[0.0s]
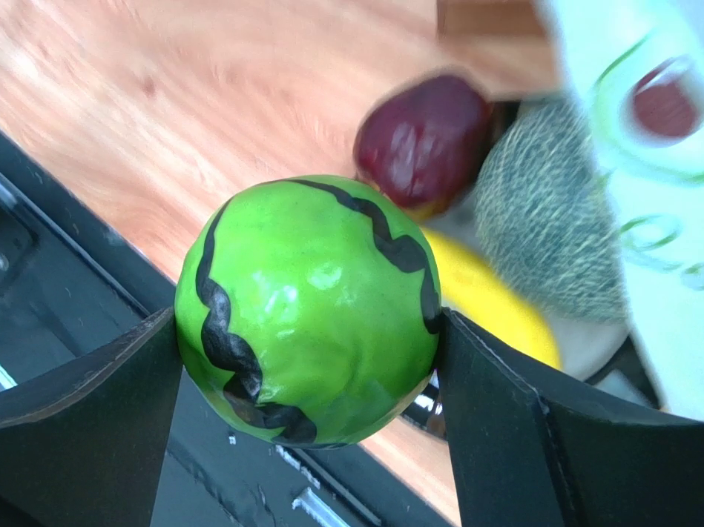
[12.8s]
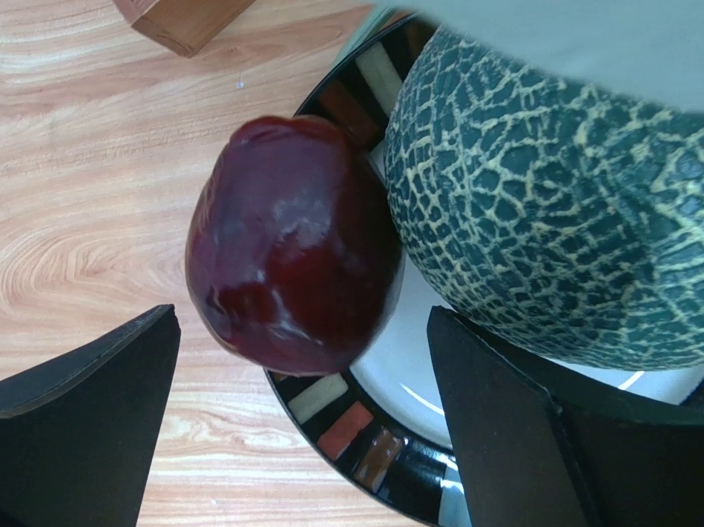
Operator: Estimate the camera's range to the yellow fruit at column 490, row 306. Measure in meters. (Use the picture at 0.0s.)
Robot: 0.269
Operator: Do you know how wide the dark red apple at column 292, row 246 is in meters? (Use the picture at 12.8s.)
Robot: 0.060
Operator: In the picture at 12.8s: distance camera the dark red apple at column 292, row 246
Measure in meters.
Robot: 0.120
